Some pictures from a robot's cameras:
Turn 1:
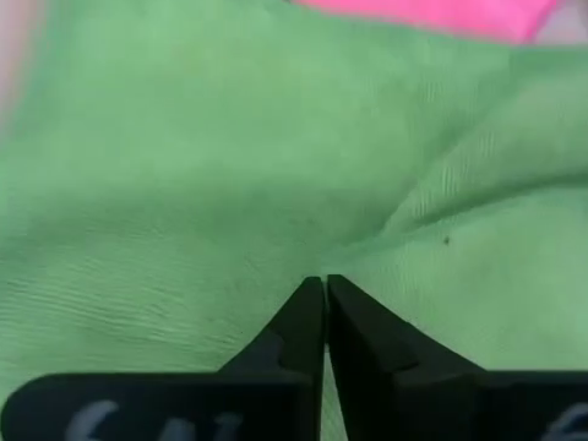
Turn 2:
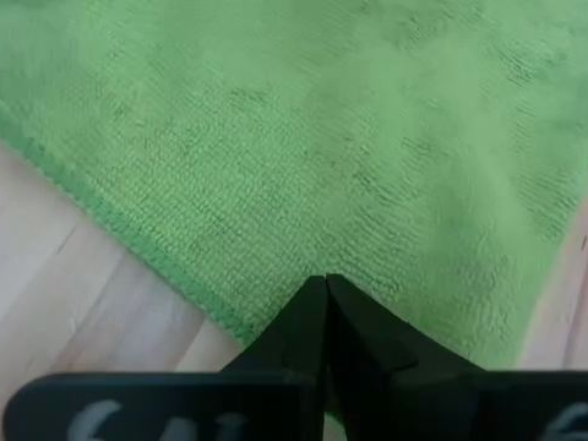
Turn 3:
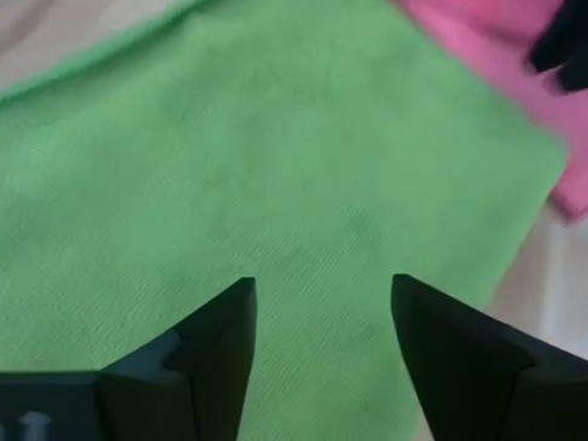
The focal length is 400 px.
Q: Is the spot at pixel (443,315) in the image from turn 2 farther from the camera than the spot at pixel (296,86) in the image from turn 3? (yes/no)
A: No
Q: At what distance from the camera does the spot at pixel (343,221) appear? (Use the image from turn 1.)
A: 6.0 inches
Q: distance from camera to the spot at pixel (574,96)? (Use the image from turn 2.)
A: 5.4 inches
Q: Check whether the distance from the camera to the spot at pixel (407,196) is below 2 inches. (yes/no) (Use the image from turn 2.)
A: No
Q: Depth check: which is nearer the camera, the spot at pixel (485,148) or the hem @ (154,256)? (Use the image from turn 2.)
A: The hem @ (154,256)
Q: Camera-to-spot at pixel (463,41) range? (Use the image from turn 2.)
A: 5.3 inches
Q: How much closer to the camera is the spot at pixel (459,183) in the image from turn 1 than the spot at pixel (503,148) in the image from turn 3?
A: 2.4 inches
